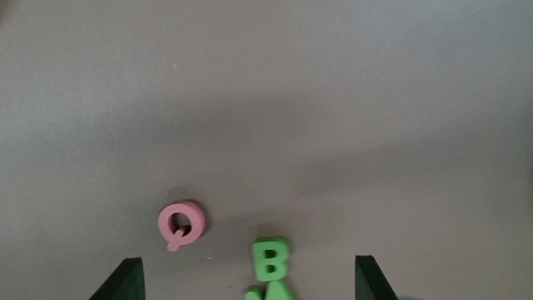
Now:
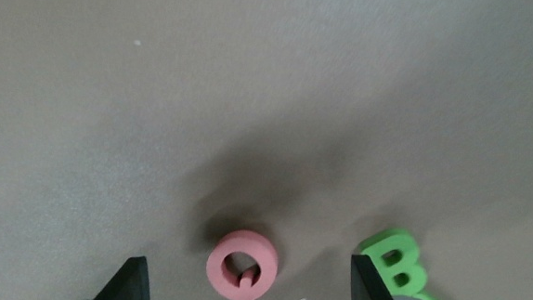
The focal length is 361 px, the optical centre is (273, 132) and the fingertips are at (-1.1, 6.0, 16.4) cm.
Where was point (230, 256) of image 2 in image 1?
[176, 214]
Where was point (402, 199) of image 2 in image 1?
[291, 222]
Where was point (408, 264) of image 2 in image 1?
[278, 261]
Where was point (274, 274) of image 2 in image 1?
[198, 234]
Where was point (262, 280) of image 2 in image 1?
[190, 235]
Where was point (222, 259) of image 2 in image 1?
[171, 214]
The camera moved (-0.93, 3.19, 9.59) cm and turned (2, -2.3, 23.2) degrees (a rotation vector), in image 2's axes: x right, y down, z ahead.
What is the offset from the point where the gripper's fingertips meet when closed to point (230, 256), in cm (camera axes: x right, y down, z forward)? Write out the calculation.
Same point in image 1: (176, 214)
Lens distortion: small
Corrected for the turn = (176, 214) rotated by (-2, 2.3, -23.2) degrees = (233, 255)
Shift in x = 233 − 230 = 3 px, too small to triangulate
Estimated depth ≈ 17.8 cm
Right of the camera = (x − centre x) × depth / focal length = (230 − 273) × 17.8 / 361 = -2.1 cm
Down from the camera = (y − centre y) × depth / focal length = (256 − 132) × 17.8 / 361 = 6.1 cm
From the fingertips = (right, down, depth) − fingertips = (-2.1, 6.1, 17.8) − (-1.1, 6.0, 16.4) = (-1.0, 0.1, 1.4) cm
Is that point where the fingertips would close? maybe
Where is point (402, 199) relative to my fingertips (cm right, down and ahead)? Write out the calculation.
Same point in image 1: (291, 222)
Lens distortion: small
Corrected for the turn = (291, 222) rotated by (-2, 2.3, -23.2) degrees = (342, 218)
Shift in x = 342 − 402 = -60 px
Pixels from centre = 342 − 273 = 69 px
Depth = (focal length × move right − pixels from centre × move ahead) / shift = (361 × (-0.93) − 69 × 9.59) / (-60) = (-335.73 − 661.71) / (-60) = -997.44 / (-60) = 16.6 cm
Right of the camera = (x − centre x) × depth / focal length = (402 − 273) × 16.6 / 361 = 5.9 cm
Down from the camera = (y − centre y) × depth / focal length = (199 − 132) × 16.6 / 361 = 3.1 cm
From the fingertips = (right, down, depth) − fingertips = (5.9, 3.1, 16.6) − (-1.1, 6.0, 16.4) = (7.0, -2.9, 0.2) cm
Is that point where the fingertips would close? no
